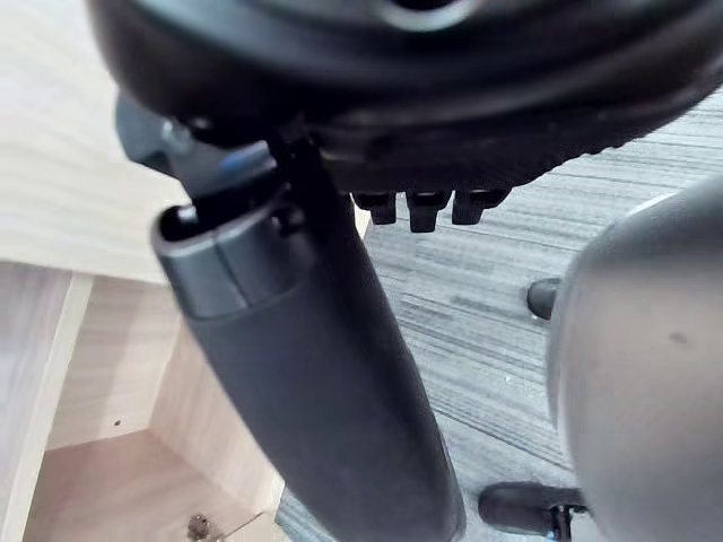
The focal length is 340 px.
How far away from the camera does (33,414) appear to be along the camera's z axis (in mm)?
290

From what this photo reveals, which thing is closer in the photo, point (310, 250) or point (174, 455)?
point (310, 250)

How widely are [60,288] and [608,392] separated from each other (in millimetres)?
401

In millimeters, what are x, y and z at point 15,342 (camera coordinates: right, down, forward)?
(-338, 65, 317)

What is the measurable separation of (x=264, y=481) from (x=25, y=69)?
2.261 feet

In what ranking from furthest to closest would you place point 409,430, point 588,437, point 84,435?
point 84,435 → point 588,437 → point 409,430

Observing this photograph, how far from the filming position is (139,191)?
291mm

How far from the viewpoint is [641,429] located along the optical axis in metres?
0.124

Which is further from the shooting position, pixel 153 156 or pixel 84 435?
pixel 84 435

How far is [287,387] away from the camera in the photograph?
0.190ft

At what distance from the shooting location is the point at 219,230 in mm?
50

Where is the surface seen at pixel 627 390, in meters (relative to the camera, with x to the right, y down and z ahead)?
(0.097, 0.044, 0.130)

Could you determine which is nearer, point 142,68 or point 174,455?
point 142,68

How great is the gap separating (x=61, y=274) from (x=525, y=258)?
0.597 metres

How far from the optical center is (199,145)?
52 mm

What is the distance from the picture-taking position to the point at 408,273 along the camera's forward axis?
2.131 ft

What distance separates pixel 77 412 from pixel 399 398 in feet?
2.724

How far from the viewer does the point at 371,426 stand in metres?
0.063

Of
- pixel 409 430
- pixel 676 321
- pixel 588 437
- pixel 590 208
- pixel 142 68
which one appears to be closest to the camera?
pixel 142 68

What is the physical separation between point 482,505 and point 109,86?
68.4 cm

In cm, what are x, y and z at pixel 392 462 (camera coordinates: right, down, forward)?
(0.4, 3.7, 6.7)

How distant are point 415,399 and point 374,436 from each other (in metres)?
0.013

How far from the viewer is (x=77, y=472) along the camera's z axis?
1.905 ft
